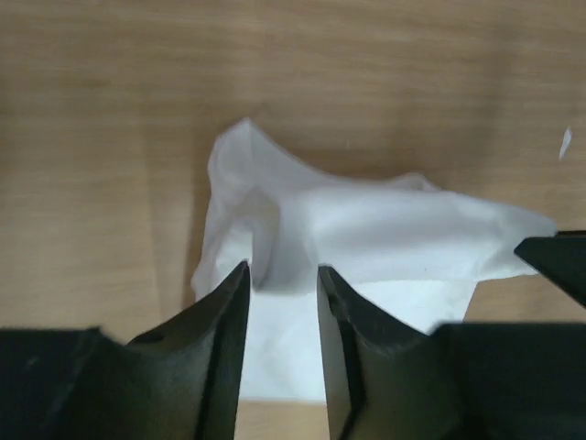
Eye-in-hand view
Depth estimate for pixel column 319, row 413, please. Tell me briefly.
Close to 37.0 cm.
If I'm looking through this camera, how far away is pixel column 55, row 407? Answer in a sentence.
The depth is 2.9 cm.
Find the real distance, not the image one, between pixel column 55, row 407 and pixel column 244, row 396. Tell me briefly.
Close to 33.4 cm.
I need to know which is nearer the camera, pixel column 31, row 54 or pixel column 244, row 396. Answer in a sentence.
That would be pixel column 31, row 54.
Taking 37 cm as the threshold, is pixel column 115, row 291 beyond it from the camera?
no
